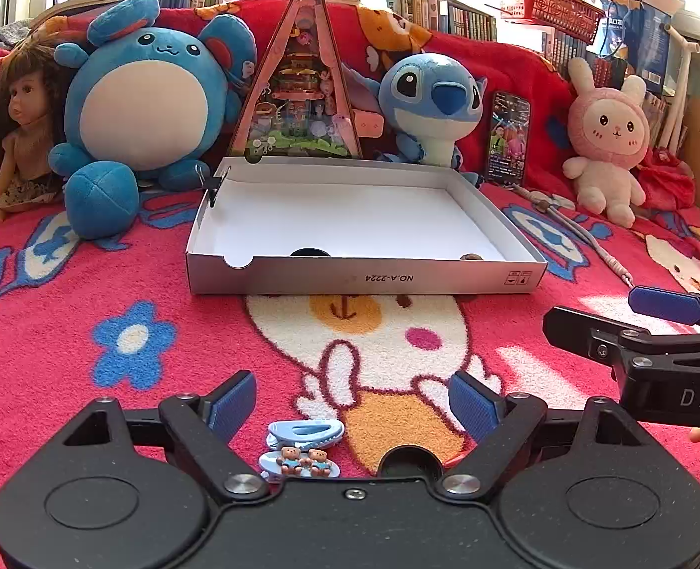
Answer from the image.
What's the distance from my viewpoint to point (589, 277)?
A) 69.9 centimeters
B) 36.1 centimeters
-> B
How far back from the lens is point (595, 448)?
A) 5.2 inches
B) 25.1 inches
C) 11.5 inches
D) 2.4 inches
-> D
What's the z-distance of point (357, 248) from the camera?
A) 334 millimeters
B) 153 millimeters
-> A
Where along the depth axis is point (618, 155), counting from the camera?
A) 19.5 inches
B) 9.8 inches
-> A
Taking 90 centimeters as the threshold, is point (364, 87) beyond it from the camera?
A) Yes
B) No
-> B
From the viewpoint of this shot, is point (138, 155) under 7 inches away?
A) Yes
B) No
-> B
